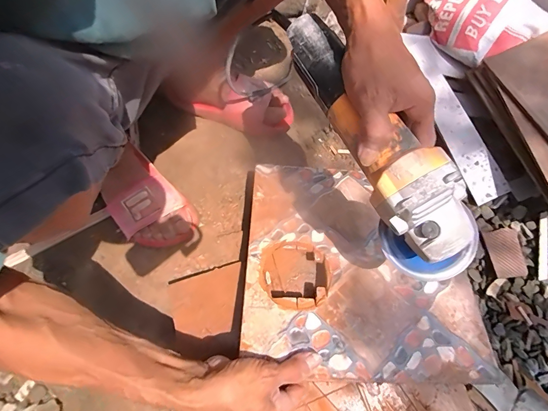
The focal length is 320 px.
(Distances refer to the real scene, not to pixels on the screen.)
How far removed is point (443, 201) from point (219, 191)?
0.375 meters

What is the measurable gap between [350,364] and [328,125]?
1.391 feet

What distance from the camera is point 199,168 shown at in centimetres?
57.5

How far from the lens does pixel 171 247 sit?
49.6 cm

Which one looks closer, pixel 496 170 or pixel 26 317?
pixel 26 317

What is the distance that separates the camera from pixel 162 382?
305 millimetres

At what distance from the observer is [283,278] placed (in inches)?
17.58

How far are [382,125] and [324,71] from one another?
0.089 meters

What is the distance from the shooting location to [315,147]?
603 mm

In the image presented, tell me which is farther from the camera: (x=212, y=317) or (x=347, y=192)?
(x=347, y=192)

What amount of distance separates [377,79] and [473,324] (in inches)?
12.98

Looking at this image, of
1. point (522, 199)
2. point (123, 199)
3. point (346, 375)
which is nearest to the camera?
point (346, 375)

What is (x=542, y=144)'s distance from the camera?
480 millimetres

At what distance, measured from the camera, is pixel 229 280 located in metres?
0.451

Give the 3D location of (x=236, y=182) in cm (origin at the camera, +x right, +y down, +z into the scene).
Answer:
(-6.6, -4.0, 55.8)

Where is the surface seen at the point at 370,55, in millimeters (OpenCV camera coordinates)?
(80, -125, 258)

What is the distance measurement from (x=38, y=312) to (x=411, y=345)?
386mm

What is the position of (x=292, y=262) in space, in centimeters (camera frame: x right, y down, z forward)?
(2.7, 8.1, 45.4)

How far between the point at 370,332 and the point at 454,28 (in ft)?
1.858

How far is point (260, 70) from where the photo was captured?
649mm

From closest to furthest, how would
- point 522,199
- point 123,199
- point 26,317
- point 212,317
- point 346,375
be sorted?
point 26,317
point 346,375
point 212,317
point 123,199
point 522,199

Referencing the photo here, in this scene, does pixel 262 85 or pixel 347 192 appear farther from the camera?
pixel 262 85

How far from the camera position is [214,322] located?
42.8 cm
